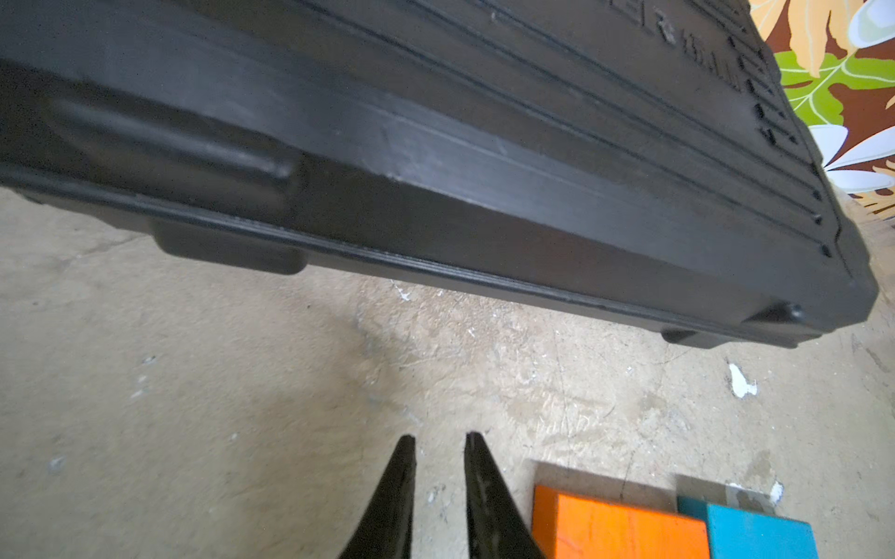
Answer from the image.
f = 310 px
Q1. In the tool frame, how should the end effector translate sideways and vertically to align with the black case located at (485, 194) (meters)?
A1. You'd move 0.010 meters right and 0.069 meters up.

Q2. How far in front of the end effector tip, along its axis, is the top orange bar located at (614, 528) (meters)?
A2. Roughly 0.009 meters ahead of the tips.

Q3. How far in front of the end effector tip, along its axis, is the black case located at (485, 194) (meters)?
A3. Roughly 0.016 meters ahead of the tips.

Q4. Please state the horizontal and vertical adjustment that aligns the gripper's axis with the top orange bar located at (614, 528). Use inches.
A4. It's 2.7 inches right and 2.2 inches down.

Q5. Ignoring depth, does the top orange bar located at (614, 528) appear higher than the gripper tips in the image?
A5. No.

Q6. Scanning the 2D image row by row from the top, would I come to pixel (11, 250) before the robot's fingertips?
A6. Yes.

